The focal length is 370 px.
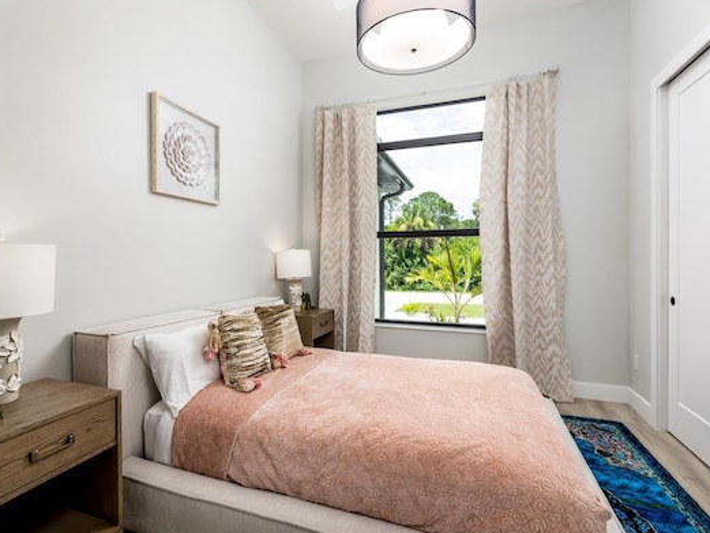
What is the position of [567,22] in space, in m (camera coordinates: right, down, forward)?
(1.73, -1.99, 3.16)

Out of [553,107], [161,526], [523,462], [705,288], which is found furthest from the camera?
[553,107]

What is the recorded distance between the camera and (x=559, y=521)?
1.07 meters

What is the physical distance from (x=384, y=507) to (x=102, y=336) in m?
1.31

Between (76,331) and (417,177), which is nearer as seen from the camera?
(76,331)

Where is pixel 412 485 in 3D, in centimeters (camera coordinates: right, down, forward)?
(18, 70, 121)

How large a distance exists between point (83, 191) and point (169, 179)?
539mm

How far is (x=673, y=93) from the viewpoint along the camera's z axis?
253 centimetres

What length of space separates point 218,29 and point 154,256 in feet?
5.67

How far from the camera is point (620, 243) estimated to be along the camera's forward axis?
310cm

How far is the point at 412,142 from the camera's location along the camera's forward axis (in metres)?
3.60

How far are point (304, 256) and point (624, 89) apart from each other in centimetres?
289

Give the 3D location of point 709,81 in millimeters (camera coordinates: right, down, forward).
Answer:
(1932, -1015, 2171)

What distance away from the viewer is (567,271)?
3.21 m

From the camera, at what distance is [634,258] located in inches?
118

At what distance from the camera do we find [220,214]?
8.58ft

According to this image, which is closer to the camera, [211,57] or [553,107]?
[211,57]

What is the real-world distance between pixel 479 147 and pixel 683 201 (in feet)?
5.03

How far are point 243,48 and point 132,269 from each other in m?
2.00

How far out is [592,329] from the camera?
3184mm

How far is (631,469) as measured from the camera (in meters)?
2.13

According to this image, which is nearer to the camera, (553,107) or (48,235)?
(48,235)

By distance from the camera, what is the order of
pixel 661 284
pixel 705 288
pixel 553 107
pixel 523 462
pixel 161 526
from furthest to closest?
pixel 553 107, pixel 661 284, pixel 705 288, pixel 161 526, pixel 523 462
